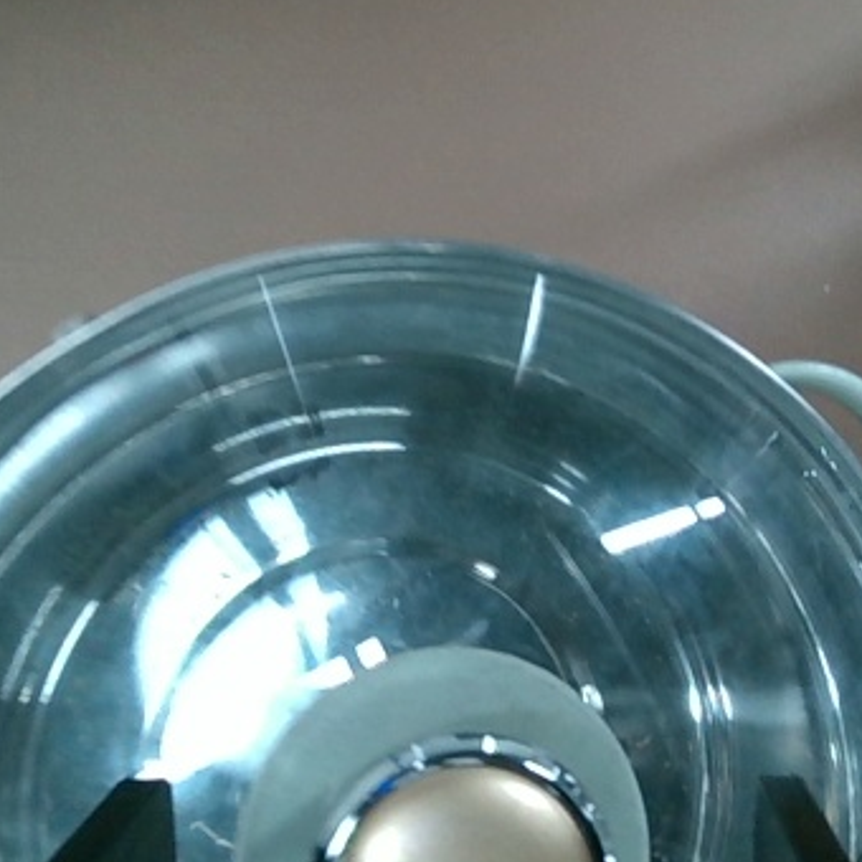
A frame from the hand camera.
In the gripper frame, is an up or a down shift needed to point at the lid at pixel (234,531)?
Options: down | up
up
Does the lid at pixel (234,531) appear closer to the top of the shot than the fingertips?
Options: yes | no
yes
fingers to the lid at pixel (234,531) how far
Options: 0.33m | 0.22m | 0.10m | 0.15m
0.10m
